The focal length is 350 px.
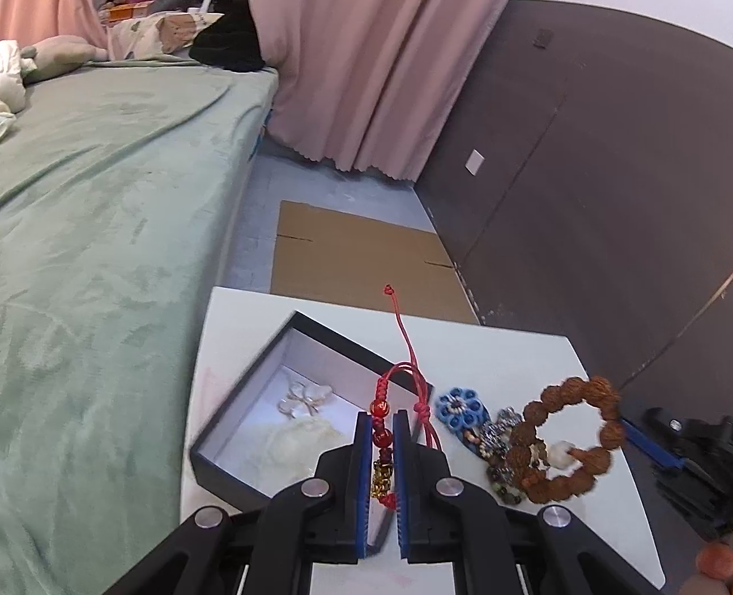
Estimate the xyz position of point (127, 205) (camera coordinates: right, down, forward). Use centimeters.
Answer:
(-29.0, -11.9, 33.9)

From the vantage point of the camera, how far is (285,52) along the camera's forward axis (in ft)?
3.740

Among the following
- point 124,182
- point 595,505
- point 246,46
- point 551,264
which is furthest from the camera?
point 246,46

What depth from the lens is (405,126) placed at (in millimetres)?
1484

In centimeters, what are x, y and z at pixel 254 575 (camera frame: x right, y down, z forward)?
(-2.2, 5.0, 4.6)

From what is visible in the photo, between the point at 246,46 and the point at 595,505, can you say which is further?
the point at 246,46

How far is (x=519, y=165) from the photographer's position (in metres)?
1.053

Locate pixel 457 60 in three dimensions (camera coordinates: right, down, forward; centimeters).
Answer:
(39.0, -107.7, 126.2)

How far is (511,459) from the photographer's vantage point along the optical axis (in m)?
0.231

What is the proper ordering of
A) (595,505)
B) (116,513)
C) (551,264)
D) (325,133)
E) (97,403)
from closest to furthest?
1. (116,513)
2. (97,403)
3. (595,505)
4. (551,264)
5. (325,133)

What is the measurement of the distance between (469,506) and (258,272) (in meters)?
0.992

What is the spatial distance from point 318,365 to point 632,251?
0.784 m

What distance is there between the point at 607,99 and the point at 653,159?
264 mm

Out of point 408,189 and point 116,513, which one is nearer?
point 116,513

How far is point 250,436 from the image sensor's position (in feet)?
0.688

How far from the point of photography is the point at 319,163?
1677 mm

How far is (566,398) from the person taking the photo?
7.64 inches

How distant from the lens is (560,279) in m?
0.855

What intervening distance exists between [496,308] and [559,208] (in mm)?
396

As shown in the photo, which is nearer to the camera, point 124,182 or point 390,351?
point 390,351

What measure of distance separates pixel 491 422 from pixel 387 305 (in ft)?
2.606

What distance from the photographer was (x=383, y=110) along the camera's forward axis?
4.626 feet

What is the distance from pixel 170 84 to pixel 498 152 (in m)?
1.138
